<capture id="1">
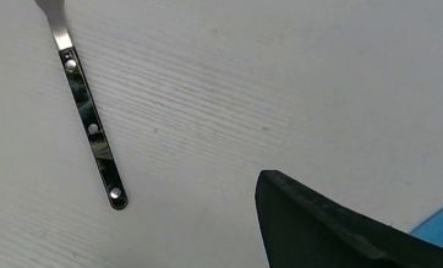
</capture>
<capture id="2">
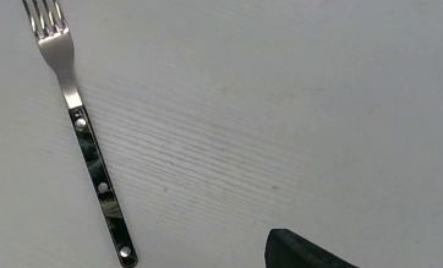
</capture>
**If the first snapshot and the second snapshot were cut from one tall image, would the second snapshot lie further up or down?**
up

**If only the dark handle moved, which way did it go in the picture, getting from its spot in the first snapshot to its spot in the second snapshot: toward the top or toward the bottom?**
toward the bottom

